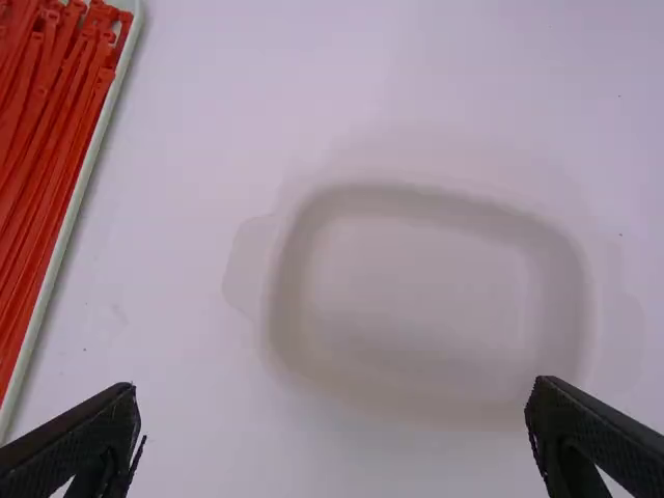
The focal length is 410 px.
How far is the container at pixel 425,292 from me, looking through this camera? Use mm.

273 mm.

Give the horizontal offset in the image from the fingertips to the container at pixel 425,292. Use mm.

Right by 60 mm.

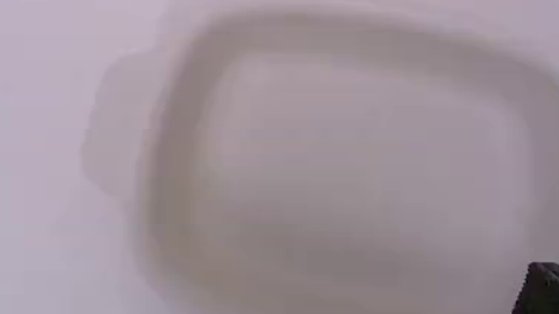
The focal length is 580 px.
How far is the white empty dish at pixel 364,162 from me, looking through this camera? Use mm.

272 mm.

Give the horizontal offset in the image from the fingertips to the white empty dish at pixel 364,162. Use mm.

Right by 57 mm.

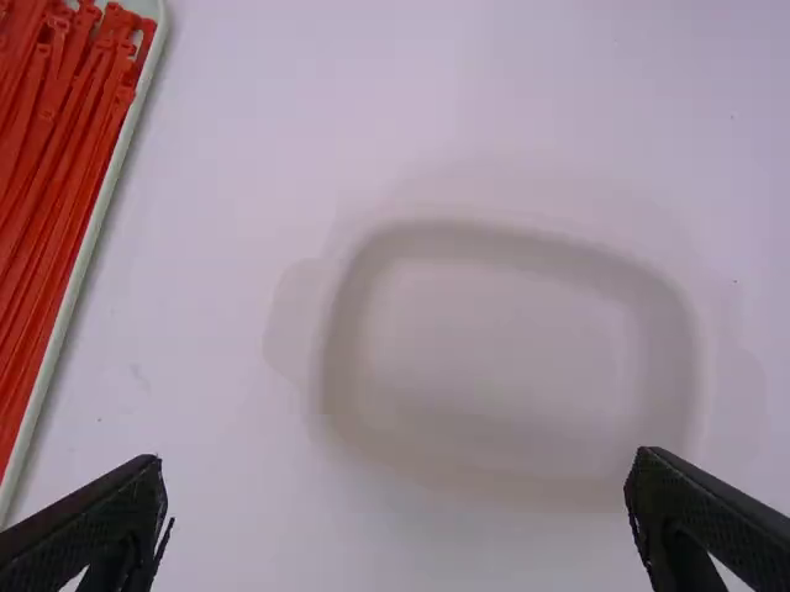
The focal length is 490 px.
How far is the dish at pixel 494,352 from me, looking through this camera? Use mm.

273 mm.

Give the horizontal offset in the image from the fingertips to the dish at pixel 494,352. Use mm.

Right by 54 mm.

